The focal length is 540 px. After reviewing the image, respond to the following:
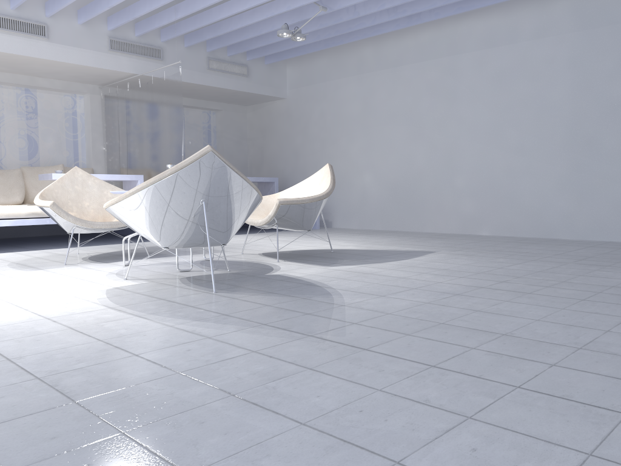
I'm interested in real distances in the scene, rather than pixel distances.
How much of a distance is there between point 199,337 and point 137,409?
25.3 inches

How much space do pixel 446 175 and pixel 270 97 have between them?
320 cm

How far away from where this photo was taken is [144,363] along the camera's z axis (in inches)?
63.6

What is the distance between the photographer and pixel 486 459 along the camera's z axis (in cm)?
102

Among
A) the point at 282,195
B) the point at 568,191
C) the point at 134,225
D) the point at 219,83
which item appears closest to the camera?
the point at 134,225

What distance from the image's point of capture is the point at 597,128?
5.39m

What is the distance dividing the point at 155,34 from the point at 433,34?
3475 millimetres

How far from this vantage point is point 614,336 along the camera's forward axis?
1863 millimetres

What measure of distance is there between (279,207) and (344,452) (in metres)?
2.92

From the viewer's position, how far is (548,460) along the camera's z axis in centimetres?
101

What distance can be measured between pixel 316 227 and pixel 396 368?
19.9 feet

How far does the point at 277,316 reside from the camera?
2.22 metres

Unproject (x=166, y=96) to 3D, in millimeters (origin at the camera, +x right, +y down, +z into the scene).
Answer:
(-1646, -1556, 6147)

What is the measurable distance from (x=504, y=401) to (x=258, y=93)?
24.0 ft

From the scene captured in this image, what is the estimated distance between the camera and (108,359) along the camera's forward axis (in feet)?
5.45

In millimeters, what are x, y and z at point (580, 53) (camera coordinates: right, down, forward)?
(2738, -1816, 5449)

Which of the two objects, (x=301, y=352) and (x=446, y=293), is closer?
(x=301, y=352)

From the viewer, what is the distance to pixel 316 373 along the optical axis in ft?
4.96

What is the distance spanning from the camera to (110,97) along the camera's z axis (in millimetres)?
7109

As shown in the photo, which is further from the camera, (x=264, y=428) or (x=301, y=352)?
(x=301, y=352)

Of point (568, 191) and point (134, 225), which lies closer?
point (134, 225)

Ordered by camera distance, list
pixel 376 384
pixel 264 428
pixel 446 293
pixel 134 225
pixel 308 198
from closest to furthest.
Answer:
1. pixel 264 428
2. pixel 376 384
3. pixel 446 293
4. pixel 134 225
5. pixel 308 198

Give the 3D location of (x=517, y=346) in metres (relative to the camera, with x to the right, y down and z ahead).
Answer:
(0.68, 0.37, 1.76)
